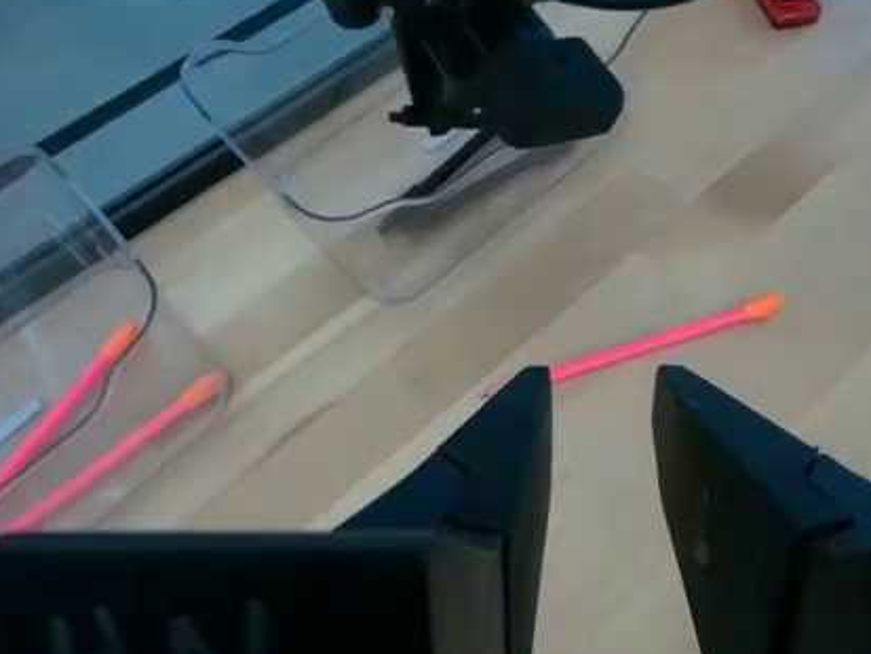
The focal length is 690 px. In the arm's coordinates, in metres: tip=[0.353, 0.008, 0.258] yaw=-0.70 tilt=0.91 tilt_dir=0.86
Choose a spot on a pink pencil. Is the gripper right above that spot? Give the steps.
Pink pencil: at (667, 340)
Spot straight below the gripper: (553, 618)
Error right in the picture ≈ 0.069 m
Error up in the picture ≈ 0.150 m
Picture right, in the arm's axes = (cos(yaw), sin(yaw)) = (cos(-0.70), sin(-0.70)) = (0.765, -0.644)
Picture up, in the arm's axes = (-sin(yaw), cos(yaw)) = (0.644, 0.765)
Move = error right × picture right + error up × picture up = 0.069 × (0.765, -0.644) + 0.150 × (0.644, 0.765) = (0.149, 0.070) m
New position = tip + move = (0.353, 0.008) + (0.149, 0.070) = (0.502, 0.078) m
Length of the move = √(0.149² + 0.070²) = 0.165 m
Lined up (within 0.02 m)? 0.165 ≥ 0.02, so no
